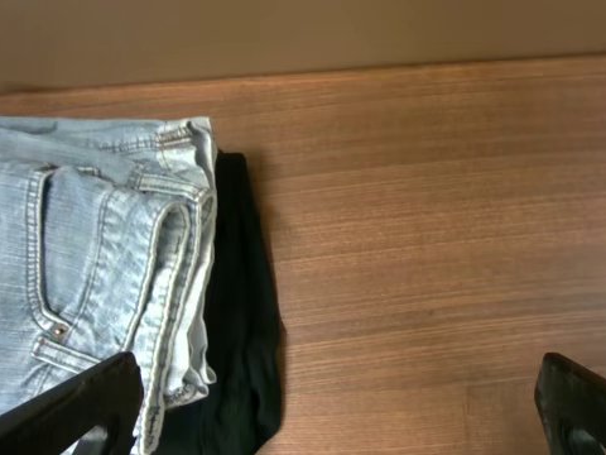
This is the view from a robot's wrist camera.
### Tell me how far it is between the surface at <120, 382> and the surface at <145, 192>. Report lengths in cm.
20.5

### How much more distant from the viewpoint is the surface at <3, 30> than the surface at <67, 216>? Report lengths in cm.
5.3

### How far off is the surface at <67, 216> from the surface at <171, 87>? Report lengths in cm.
17.8

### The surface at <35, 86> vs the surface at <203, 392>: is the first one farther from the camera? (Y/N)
Y

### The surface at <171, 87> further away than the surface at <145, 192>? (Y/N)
Y

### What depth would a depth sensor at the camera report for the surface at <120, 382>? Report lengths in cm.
9.1

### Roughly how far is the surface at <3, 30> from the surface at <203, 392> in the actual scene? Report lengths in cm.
30.3

